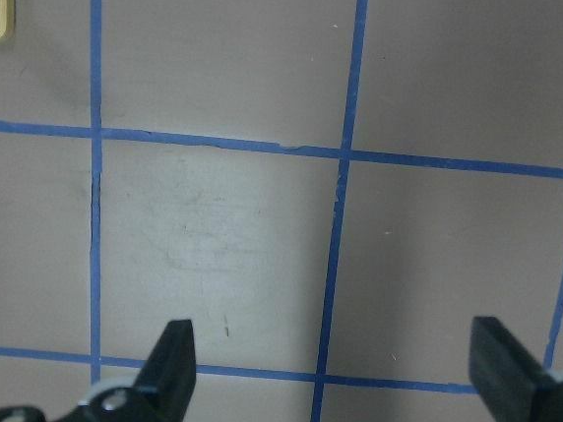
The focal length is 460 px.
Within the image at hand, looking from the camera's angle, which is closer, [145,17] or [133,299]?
[145,17]

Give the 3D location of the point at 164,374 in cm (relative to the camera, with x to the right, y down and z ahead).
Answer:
(-2.9, 4.1, 11.5)

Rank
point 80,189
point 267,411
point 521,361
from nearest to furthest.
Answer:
point 521,361, point 80,189, point 267,411

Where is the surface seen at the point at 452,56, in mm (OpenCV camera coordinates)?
(158, -143, 421)

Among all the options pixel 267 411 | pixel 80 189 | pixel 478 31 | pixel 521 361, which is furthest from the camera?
pixel 267 411

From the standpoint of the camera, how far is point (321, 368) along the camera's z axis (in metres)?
0.485

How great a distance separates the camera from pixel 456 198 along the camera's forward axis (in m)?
0.446

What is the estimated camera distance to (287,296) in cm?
47.1

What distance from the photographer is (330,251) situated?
0.460 metres

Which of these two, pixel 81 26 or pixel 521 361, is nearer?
pixel 521 361

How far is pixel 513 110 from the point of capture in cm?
42.8

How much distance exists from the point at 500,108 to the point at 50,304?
0.487 metres

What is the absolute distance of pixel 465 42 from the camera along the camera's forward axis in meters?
0.419

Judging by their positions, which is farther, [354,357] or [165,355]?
[354,357]

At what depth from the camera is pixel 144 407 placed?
3.88 inches

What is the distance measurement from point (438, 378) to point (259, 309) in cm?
20.5

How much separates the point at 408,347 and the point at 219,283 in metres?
0.208

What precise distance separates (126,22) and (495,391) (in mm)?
426

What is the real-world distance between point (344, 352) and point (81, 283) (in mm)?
280

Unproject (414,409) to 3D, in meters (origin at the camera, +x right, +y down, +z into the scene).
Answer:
(0.144, 0.215, 0.490)

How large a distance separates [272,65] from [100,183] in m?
0.201

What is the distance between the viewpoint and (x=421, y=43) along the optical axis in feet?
1.378

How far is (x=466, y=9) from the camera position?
16.26 inches
